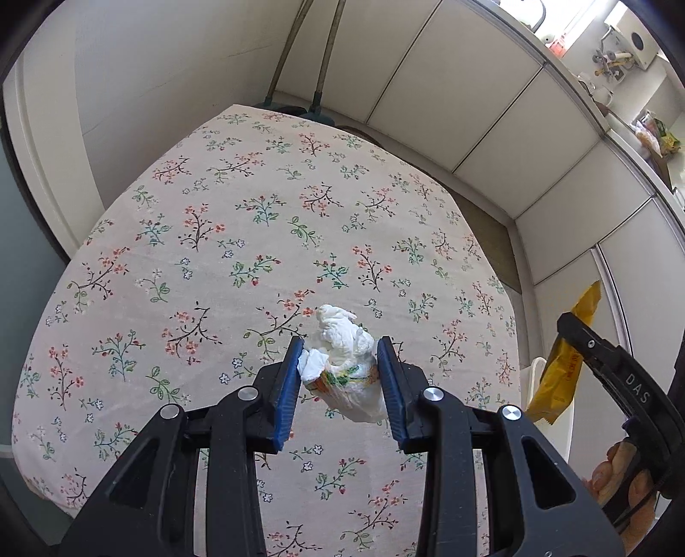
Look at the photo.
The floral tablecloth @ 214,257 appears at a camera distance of 0.24 m.
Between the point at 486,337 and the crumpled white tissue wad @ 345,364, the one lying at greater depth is the point at 486,337.
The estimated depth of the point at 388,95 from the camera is 0.76 m.
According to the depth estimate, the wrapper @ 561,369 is 0.13 m from the camera.
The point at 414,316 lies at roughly 0.30 m from the camera.
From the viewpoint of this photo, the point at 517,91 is 0.58 m away.
